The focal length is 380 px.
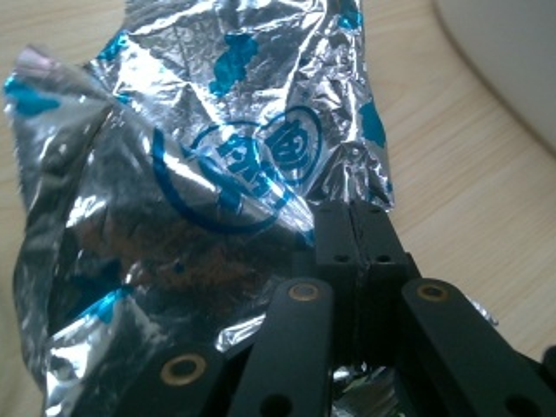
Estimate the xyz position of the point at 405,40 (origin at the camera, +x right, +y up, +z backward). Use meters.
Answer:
(0.057, 0.074, -0.162)

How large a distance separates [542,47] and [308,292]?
4.88 inches

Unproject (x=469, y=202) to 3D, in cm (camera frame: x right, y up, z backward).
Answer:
(6.9, 0.2, -12.9)

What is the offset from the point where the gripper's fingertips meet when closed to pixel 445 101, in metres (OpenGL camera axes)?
(0.049, 0.051, -0.037)

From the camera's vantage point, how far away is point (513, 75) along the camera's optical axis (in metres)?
0.139

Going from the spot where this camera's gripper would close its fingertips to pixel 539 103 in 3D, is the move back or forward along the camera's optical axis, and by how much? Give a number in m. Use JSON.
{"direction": "forward", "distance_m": 0.023}

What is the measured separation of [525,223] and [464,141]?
1.49 inches

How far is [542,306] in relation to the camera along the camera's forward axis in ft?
0.375

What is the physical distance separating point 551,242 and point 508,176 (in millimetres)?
28

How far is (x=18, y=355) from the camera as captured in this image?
84 mm

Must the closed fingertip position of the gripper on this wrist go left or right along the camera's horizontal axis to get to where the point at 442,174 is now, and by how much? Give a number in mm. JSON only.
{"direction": "right", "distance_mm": 40}

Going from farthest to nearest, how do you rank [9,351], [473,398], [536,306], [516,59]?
1. [516,59]
2. [536,306]
3. [9,351]
4. [473,398]

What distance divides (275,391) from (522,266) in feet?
0.352

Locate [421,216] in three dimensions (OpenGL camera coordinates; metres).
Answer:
(0.049, -0.003, -0.125)

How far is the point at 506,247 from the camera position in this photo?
122 millimetres

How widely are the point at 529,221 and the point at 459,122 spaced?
46 mm

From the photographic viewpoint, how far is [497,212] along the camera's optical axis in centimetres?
12.8

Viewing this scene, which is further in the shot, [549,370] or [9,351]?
[9,351]

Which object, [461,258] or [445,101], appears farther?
[445,101]

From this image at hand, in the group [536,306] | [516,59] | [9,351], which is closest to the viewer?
[9,351]

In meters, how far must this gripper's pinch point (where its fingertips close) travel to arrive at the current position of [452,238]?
0.041

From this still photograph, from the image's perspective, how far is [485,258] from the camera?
0.120m

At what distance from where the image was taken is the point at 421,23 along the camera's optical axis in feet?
0.552

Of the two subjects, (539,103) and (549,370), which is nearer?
(549,370)

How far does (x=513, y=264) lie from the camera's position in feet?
0.393

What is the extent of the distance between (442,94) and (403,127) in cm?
2.7

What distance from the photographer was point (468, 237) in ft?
0.403
